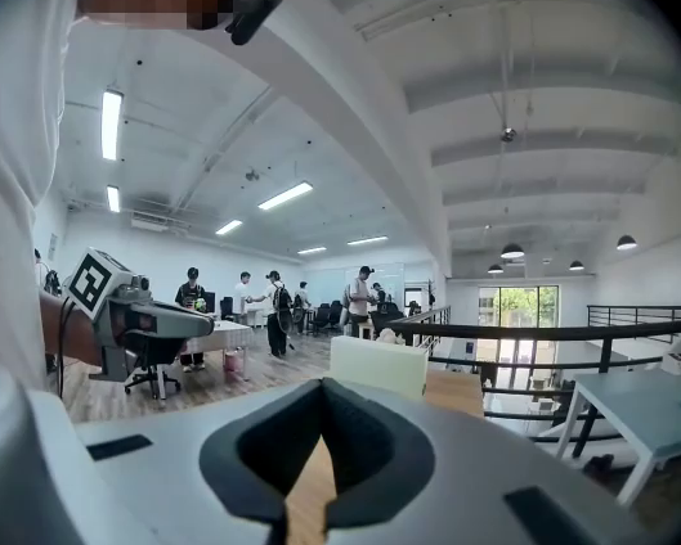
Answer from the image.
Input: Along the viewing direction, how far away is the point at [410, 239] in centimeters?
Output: 572 cm.
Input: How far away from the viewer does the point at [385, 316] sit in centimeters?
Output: 273 cm.
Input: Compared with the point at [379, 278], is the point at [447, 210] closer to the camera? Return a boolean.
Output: True
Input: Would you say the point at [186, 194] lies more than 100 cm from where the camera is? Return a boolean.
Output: True
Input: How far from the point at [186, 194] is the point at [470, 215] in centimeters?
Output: 699 cm.
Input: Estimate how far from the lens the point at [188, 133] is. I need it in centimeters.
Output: 194 cm.
